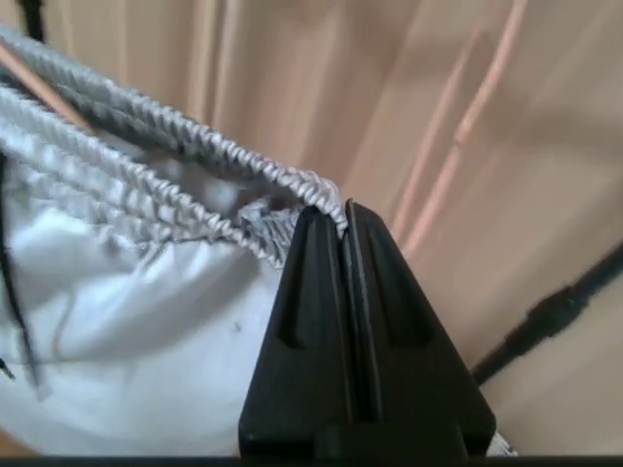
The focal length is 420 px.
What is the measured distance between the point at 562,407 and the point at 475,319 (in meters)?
0.271

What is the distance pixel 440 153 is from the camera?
1.979ft

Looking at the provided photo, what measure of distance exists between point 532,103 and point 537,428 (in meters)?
0.710

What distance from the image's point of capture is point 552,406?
0.826 m

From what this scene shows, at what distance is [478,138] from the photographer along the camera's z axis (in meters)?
0.570

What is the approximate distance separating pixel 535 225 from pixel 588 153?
0.409 ft

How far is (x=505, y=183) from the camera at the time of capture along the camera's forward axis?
594mm

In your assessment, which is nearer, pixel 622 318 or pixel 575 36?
pixel 575 36

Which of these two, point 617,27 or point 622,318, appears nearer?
point 617,27

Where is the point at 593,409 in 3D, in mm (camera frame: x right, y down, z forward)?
(533, 332, 787)

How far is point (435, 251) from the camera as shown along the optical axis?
0.713 metres

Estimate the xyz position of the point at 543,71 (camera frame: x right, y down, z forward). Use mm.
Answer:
(273, -191, 495)

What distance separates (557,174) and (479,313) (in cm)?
29.7

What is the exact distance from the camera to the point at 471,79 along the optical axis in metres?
0.529

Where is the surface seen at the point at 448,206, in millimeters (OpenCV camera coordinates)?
(211, -41, 651)

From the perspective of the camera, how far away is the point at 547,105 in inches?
20.31

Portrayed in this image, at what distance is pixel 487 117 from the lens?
550mm

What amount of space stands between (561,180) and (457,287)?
25.5 centimetres

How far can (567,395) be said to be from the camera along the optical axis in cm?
79.4

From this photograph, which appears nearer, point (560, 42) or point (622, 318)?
point (560, 42)

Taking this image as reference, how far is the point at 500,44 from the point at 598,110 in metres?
0.142
